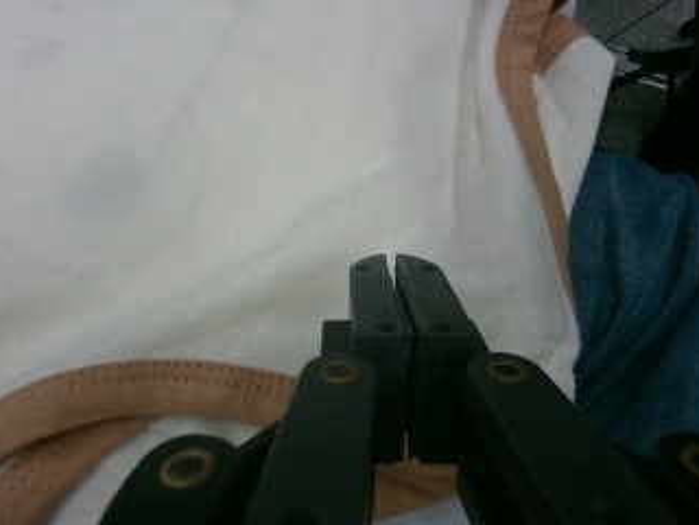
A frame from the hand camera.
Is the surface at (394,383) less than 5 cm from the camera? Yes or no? No.
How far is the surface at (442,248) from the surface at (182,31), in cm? 10.8 cm.
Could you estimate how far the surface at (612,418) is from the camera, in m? 0.190 m.
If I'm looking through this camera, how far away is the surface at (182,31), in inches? 6.0 in.
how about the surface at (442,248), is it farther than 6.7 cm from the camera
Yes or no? Yes.
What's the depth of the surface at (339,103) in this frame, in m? 0.152 m.
